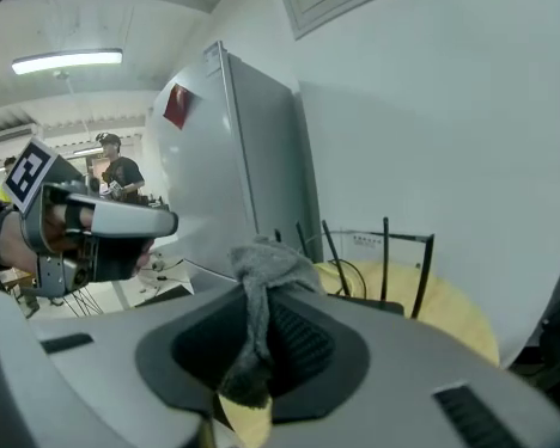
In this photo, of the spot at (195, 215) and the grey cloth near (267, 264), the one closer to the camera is the grey cloth near (267, 264).
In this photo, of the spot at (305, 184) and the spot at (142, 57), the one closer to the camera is the spot at (305, 184).
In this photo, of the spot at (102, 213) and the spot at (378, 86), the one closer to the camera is the spot at (102, 213).
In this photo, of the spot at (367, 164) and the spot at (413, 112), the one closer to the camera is the spot at (413, 112).
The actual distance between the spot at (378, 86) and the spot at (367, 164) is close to 0.258 meters.
